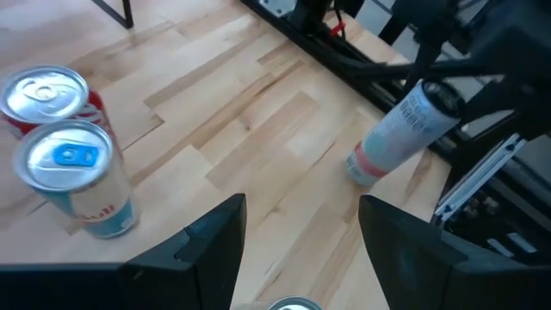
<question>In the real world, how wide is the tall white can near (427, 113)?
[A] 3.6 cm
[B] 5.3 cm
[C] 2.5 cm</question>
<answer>B</answer>
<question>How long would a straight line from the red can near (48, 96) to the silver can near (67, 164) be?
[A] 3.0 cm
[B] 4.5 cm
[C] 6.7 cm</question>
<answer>C</answer>
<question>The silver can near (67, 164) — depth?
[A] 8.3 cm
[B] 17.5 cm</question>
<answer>B</answer>
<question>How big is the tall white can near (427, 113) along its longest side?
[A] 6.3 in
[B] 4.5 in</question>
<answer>A</answer>
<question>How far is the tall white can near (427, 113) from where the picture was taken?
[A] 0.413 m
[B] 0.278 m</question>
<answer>B</answer>
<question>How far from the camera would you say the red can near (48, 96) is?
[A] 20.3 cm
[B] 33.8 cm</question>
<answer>A</answer>
